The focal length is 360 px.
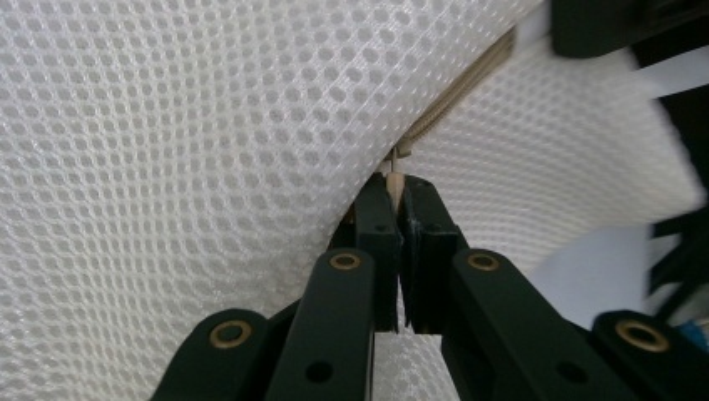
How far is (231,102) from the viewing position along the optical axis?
0.358 feet

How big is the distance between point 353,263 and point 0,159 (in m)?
0.12

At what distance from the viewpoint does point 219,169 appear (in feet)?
0.35

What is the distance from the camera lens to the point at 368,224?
0.275ft

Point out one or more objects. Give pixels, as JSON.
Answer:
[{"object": "zipper", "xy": [459, 92]}]

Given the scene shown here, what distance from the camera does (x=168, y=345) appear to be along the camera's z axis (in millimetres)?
99

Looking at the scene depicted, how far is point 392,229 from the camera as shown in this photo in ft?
0.26

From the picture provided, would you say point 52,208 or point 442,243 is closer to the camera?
point 442,243

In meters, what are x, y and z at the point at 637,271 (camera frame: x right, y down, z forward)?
(0.150, 0.037, 0.191)

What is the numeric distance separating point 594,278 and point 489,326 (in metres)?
0.16

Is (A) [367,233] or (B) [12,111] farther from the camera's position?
(B) [12,111]

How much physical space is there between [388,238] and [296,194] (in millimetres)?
27

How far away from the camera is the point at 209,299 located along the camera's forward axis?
0.327 ft

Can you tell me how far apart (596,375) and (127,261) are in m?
0.12

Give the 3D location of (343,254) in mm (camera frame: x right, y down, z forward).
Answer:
(-2, 11, 77)

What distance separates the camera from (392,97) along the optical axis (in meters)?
0.08

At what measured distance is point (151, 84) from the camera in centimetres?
10.7
